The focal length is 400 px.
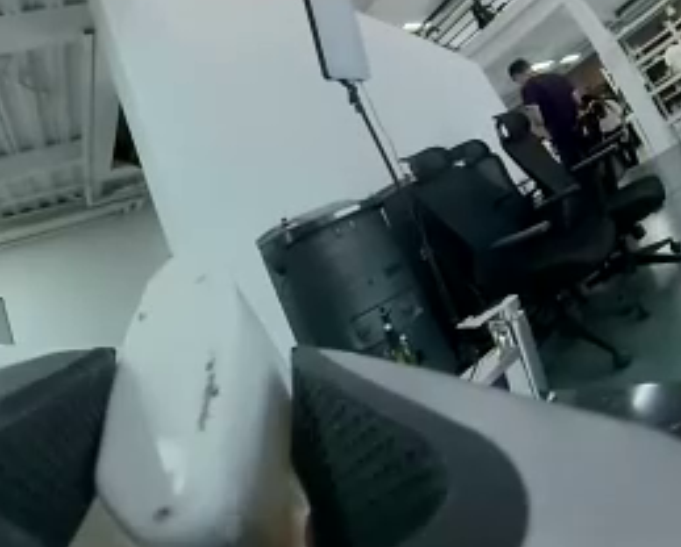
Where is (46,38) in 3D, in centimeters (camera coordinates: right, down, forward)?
(-150.6, -120.4, 142.9)

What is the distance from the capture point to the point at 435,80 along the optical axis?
3704mm

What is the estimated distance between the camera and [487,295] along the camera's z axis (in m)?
1.90

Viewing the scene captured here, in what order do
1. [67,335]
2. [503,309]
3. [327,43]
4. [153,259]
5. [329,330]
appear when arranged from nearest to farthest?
[503,309], [327,43], [329,330], [67,335], [153,259]

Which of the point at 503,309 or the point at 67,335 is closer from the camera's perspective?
the point at 503,309

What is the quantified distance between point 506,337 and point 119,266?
4.65m

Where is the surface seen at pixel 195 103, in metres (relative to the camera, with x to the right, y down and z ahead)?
(-0.533, -0.643, 1.351)

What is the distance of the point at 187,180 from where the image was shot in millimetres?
1304

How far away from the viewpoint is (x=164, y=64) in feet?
4.25

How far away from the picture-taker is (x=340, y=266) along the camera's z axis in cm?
174.6

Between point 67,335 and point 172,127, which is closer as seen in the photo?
point 172,127

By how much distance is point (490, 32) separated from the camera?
17.997 ft

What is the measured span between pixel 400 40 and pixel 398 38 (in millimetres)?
41

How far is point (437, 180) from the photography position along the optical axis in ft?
6.82

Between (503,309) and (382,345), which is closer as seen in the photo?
(503,309)

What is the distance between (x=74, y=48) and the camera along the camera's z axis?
6.040 ft

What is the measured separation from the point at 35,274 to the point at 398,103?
429.3 cm

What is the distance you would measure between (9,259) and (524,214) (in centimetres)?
502.9

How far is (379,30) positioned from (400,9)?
4.21 metres

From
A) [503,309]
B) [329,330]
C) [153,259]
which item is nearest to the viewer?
[503,309]

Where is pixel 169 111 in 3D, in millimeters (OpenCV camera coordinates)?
(-616, -591, 1288)

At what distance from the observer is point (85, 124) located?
2404mm

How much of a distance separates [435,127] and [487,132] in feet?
2.72
